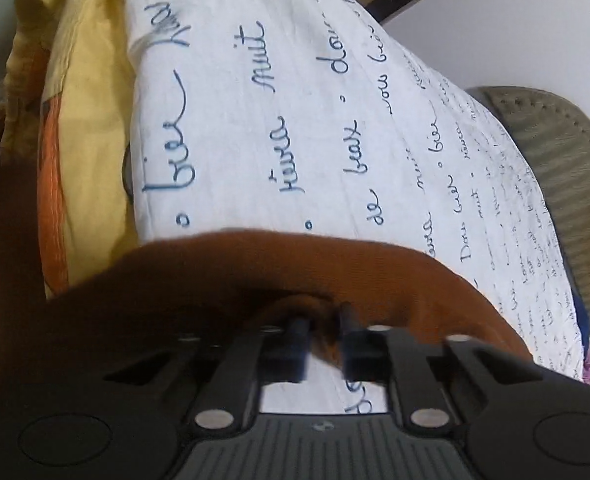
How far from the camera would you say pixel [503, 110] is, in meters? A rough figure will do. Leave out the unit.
1.01
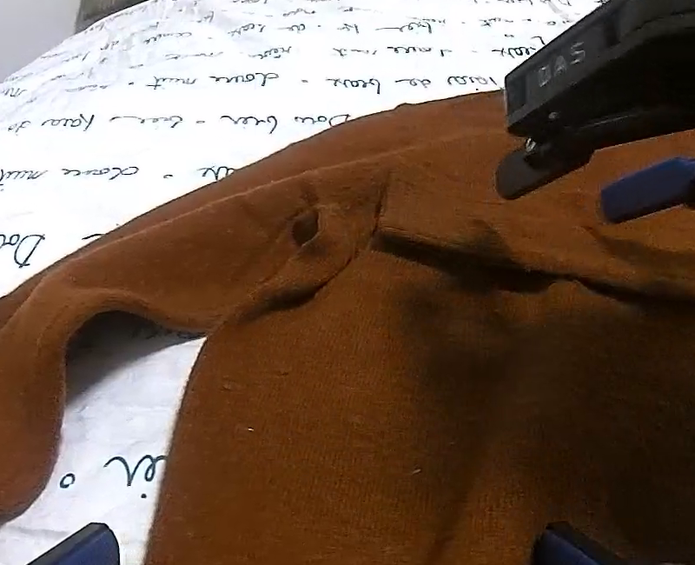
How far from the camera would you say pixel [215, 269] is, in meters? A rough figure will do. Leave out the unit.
0.24
